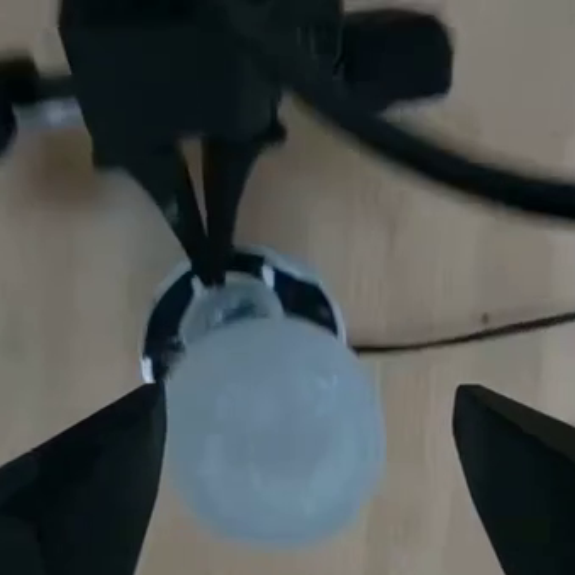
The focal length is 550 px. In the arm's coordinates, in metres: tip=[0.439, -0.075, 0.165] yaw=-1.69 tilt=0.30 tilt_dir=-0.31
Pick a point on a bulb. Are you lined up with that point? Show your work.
Bulb: at (275, 418)
Going straight down, the gripper lands at: (295, 380)
Gap right in the picture: about -0.004 m
Gap up in the picture: about -0.009 m
Picture right, in the arm's axes = (cos(yaw), sin(yaw)) = (cos(-1.69), sin(-1.69)) = (-0.119, -0.993)
Picture up, in the arm's axes = (-sin(yaw), cos(yaw)) = (0.993, -0.119)
Move = gap right * picture right + gap up * picture up = -0.004 * (-0.119, -0.993) + (-0.009) * (0.993, -0.119) = (-0.008, 0.005) m
Goal = tip + move = (0.439, -0.075) + (-0.008, 0.005) = (0.431, -0.070) m
Distance to move = sqrt((-0.008)^2 + 0.005^2) = 0.009 m
Lined up (within 0.02 m)? 0.009 < 0.02, so yes
